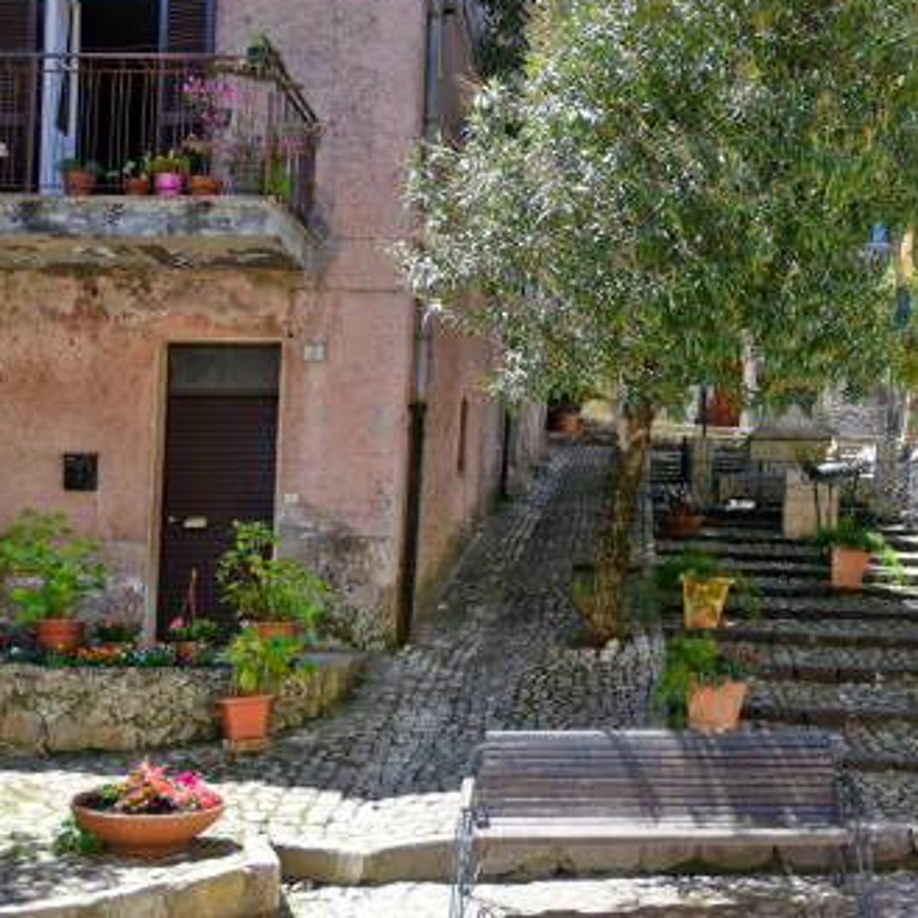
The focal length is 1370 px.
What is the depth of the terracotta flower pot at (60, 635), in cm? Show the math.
Edges: (33, 634), (81, 634)
Actual span ≈ 36.2 cm
Span in pixels = 81 − 33 = 48 px
Depth = focal length × actual span / span in pixels = 1370 × 36.2 / 48 = 1033.2 cm
